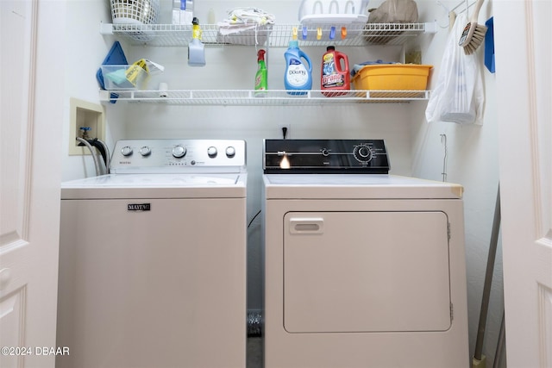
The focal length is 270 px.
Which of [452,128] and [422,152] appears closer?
[452,128]

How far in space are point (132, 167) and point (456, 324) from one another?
169 centimetres

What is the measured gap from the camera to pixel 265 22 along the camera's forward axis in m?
1.56

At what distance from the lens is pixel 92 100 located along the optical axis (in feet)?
5.01

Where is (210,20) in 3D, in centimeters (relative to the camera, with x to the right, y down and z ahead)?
(-41, -103, 173)

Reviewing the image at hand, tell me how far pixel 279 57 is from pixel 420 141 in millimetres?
1108

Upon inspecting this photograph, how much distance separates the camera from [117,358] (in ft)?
2.99

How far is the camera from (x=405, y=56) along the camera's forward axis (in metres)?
1.89

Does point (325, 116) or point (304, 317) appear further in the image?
point (325, 116)

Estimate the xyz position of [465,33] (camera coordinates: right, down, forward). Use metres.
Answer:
(0.82, -0.65, 1.18)

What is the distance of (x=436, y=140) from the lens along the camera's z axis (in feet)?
5.27

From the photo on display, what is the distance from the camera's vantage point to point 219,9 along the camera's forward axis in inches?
74.5

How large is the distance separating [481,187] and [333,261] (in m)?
0.86

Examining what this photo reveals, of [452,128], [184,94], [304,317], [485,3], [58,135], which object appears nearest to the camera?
[58,135]

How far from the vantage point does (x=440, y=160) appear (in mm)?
1572

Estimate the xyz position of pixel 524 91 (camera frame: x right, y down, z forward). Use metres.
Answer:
(0.64, -0.24, 0.71)

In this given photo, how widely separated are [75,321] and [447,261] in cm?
128

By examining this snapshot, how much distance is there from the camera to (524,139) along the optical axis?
0.72 m

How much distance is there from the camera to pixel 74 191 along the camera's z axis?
920mm

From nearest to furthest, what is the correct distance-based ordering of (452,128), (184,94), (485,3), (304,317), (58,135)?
(58,135) → (304,317) → (485,3) → (452,128) → (184,94)

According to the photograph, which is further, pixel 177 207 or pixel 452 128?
pixel 452 128

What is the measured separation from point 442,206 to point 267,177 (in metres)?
0.77

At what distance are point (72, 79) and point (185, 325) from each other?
4.21ft
